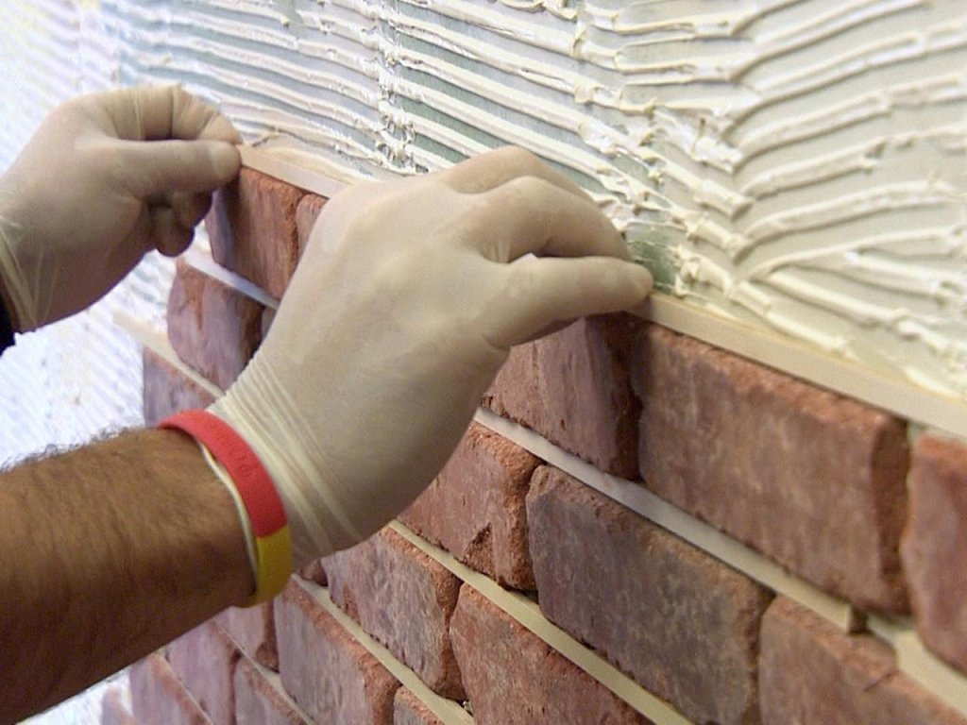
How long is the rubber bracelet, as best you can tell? 7.3 cm
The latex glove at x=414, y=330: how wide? 8.7 cm
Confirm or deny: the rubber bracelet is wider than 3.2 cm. No
